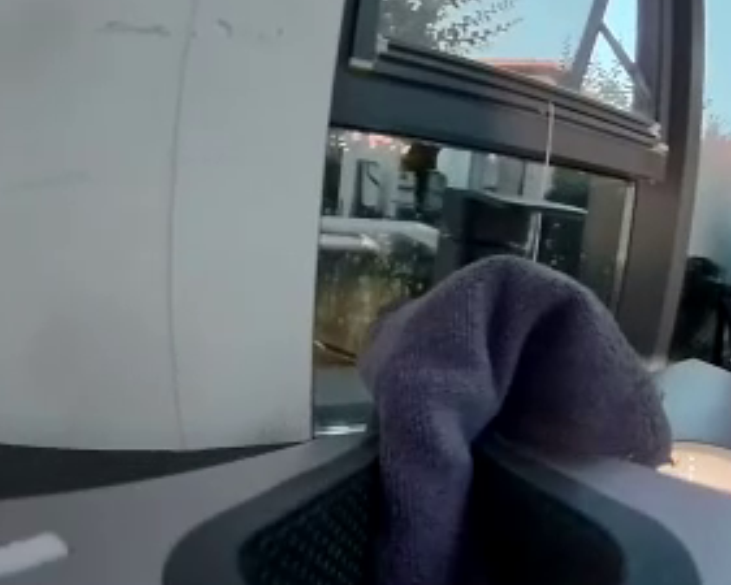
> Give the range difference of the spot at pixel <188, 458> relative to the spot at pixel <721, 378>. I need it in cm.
Approximately -12.0 cm.
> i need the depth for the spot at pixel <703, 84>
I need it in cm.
Maybe 60.8 cm.
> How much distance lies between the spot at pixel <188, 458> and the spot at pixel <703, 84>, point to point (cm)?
110.4 cm or so.
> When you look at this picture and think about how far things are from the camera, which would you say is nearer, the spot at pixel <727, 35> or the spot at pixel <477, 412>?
Closer: the spot at pixel <477, 412>
